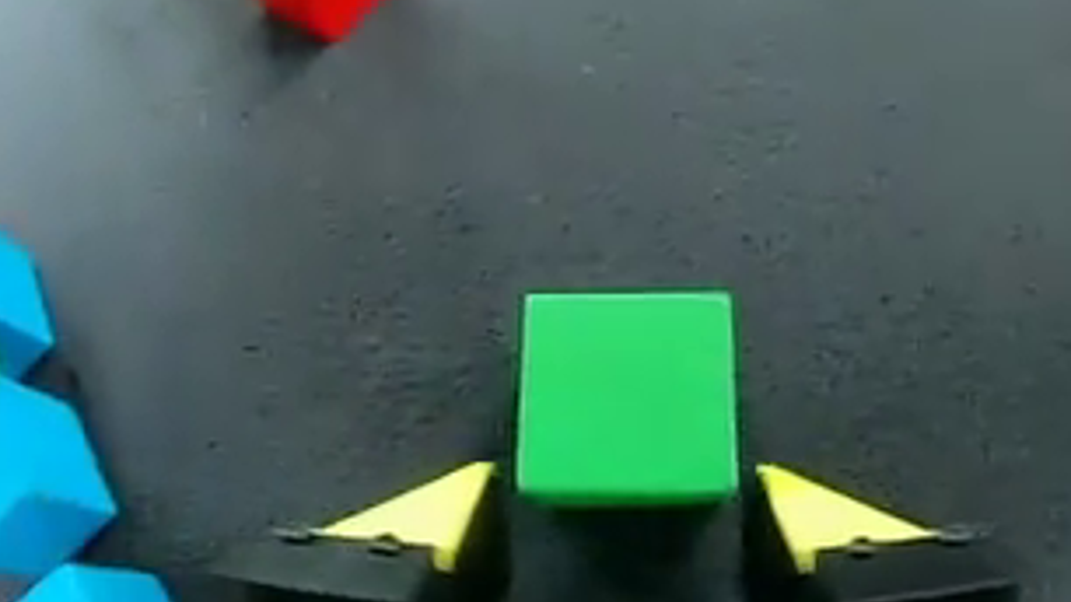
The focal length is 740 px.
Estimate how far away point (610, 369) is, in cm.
10.5
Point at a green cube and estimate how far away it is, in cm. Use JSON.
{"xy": [624, 372], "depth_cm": 10.5}
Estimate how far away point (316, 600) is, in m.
0.066
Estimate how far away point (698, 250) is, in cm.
14.5
